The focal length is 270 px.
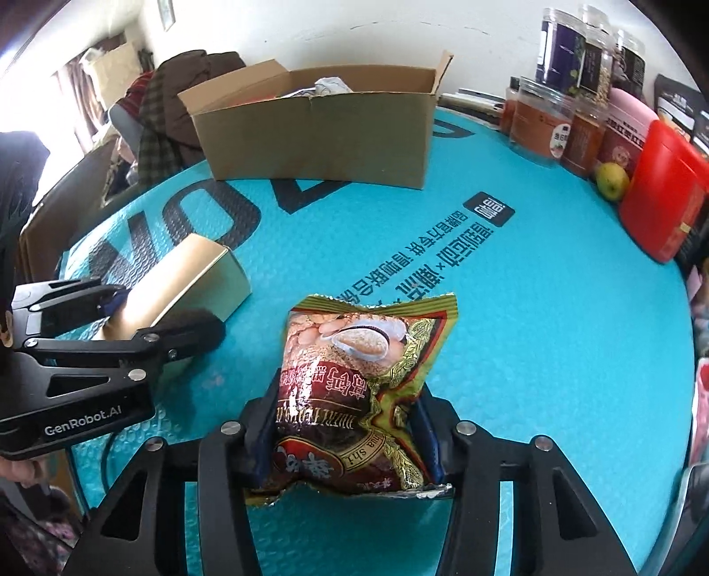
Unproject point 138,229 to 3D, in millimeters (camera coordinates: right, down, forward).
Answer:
(-231, -79, 225)

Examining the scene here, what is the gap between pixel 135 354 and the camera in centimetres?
8.2

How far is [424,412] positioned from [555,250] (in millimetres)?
180

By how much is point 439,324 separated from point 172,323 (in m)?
0.119

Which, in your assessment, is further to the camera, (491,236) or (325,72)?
(325,72)

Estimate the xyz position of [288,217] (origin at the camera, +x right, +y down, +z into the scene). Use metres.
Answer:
(-0.049, -0.067, 0.205)

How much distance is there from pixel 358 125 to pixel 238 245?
0.130 m

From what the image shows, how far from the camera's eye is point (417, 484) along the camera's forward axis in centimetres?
6.8

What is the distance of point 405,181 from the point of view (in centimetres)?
21.3

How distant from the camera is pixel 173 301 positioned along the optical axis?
114 millimetres

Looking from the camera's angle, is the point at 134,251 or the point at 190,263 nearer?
the point at 190,263

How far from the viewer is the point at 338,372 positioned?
0.266 ft

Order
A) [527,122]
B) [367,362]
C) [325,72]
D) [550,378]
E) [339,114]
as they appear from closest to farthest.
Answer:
[367,362], [550,378], [339,114], [527,122], [325,72]

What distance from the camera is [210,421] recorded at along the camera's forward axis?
11.7cm

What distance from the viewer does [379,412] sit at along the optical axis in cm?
8.4

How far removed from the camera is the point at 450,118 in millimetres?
349
